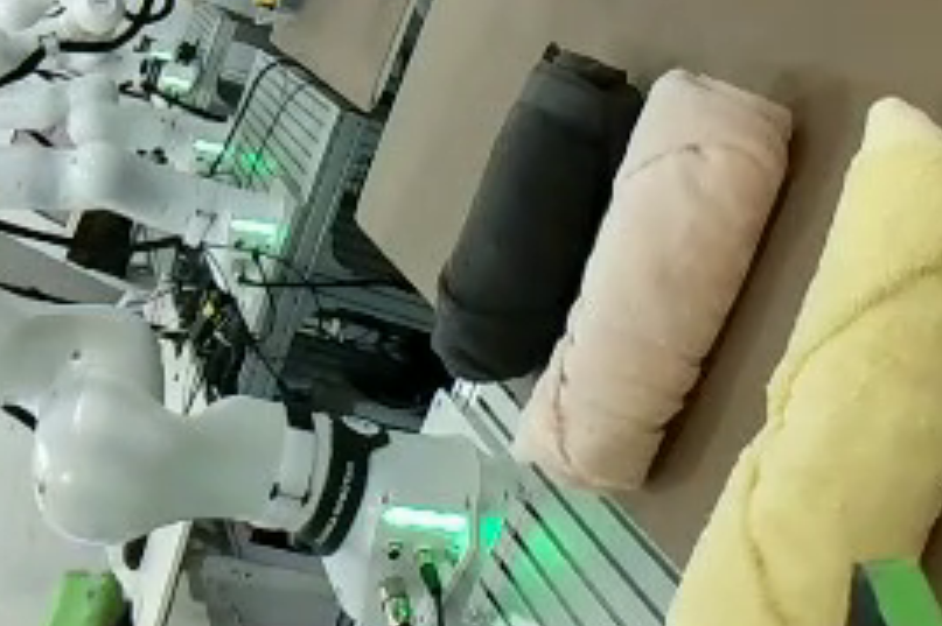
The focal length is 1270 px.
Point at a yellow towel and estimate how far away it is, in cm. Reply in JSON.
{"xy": [922, 299], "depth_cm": 42.7}
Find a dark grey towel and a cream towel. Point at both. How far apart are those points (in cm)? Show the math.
Dark grey towel: pixel (509, 281), depth: about 76.1 cm
Cream towel: pixel (705, 166), depth: about 59.0 cm
Gap across the image: about 10.9 cm
Depth gap = 76.1 - 59.0 = 17.1 cm
Straight-line distance = sqrt(gap across the image^2 + depth gap^2) = sqrt(10.9^2 + 17.1^2) = 20.3 cm
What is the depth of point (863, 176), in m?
0.46
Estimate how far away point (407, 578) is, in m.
1.10
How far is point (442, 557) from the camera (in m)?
1.10
